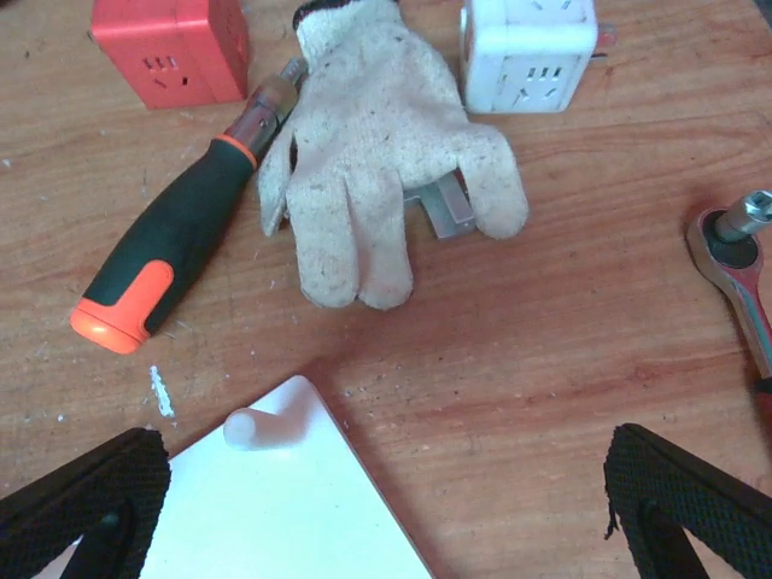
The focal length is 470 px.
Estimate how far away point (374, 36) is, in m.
0.25
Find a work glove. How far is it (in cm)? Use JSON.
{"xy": [374, 157], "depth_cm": 21.4}
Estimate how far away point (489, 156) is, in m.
0.22
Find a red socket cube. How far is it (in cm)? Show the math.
Location: (169, 48)
Edge pixels: (106, 54), (249, 54)
Apparent size = 249 - 106 = 143 px
Actual size ≈ 7.7 cm
Depth = focal length * actual size / apparent size = 470 * 7.7 / 143 = 25.3 cm
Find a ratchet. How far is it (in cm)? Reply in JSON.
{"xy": [736, 253], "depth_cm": 22.1}
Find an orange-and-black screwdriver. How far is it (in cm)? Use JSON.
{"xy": [181, 241], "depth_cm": 21.9}
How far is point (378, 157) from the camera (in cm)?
21.4
